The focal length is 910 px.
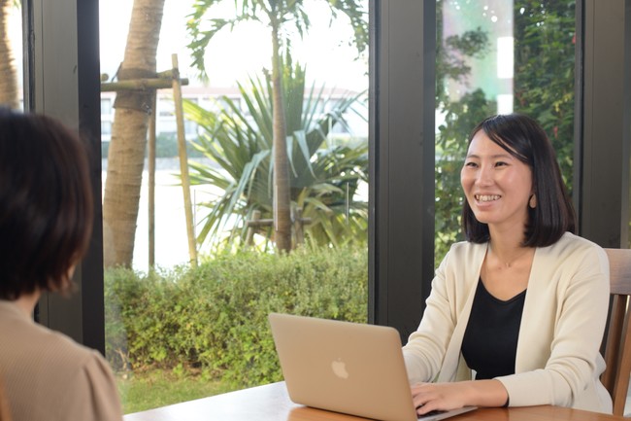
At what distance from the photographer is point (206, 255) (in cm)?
263

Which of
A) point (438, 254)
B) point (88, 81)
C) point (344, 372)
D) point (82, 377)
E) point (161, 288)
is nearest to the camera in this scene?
point (82, 377)

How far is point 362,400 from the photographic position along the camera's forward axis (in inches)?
67.4

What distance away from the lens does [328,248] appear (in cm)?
292

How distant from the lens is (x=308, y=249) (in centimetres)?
288

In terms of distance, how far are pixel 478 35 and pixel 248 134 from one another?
105 cm

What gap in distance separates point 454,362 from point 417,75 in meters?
0.93

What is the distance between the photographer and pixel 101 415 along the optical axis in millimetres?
972

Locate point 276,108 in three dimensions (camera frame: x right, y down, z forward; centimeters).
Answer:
(-12, -31, 279)

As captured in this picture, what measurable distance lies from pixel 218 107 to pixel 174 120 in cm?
18

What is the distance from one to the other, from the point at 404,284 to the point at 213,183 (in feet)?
2.23

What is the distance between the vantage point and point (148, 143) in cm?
247

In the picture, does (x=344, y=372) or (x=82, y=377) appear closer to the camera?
(x=82, y=377)

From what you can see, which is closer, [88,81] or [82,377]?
[82,377]

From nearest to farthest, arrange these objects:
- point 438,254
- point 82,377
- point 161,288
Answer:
point 82,377 → point 161,288 → point 438,254

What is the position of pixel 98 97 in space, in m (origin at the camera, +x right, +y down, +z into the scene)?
(-0.50, -0.26, 2.08)

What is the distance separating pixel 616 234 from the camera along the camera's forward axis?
358 centimetres

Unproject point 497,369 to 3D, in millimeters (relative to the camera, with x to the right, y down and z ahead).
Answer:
(453, 396, 2264)

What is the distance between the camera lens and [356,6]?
9.52 feet

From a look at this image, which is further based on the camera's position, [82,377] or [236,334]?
[236,334]

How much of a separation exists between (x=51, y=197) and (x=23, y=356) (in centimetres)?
17

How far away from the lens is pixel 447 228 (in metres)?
3.18

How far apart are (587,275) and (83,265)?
1.18 meters
